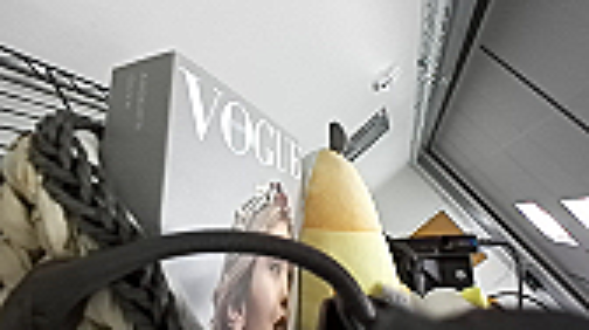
Q: Can you estimate how far pixel (306, 89) is from pixel (475, 159)?
A) 2.5 metres B) 1.3 metres C) 0.9 metres D) 1.8 metres
A: A
Q: In this image, which is closer: pixel (373, 89) or pixel (475, 159)?
A) pixel (475, 159) B) pixel (373, 89)
A: B
Q: What distance separates pixel (471, 68) from the camera?
A) 4.1 metres B) 8.7 metres C) 1.9 metres
A: C
Q: what depth is pixel (306, 89) at
A) 0.5 metres B) 1.0 metres C) 0.1 metres D) 0.2 metres
A: B
Q: Is pixel (64, 22) more than 0.3 metres from where the picture was taken?
A) Yes B) No
A: A
Q: Is it more than 1.1 metres from the camera to pixel (54, 54)?
A) Yes B) No
A: B
